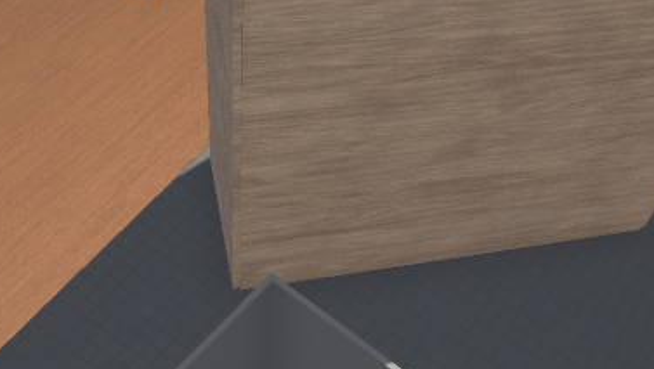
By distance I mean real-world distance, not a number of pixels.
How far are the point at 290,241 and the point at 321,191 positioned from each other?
9.3cm

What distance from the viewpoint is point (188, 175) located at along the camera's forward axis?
1.165 meters

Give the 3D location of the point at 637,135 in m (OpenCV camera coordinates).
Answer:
(0.336, -0.053, 0.989)

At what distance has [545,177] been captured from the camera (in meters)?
1.018

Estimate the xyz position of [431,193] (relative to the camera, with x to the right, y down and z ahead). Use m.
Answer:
(0.112, 0.009, 0.994)

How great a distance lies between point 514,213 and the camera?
3.508 feet

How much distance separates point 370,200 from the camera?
3.212ft

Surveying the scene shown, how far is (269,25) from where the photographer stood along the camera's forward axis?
2.420 ft

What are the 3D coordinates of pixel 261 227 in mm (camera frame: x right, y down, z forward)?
(-70, 46, 977)

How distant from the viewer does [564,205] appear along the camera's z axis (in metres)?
1.078

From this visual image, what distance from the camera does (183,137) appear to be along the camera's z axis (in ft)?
7.811

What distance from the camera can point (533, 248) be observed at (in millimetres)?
1142

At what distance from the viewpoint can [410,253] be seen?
1093 millimetres
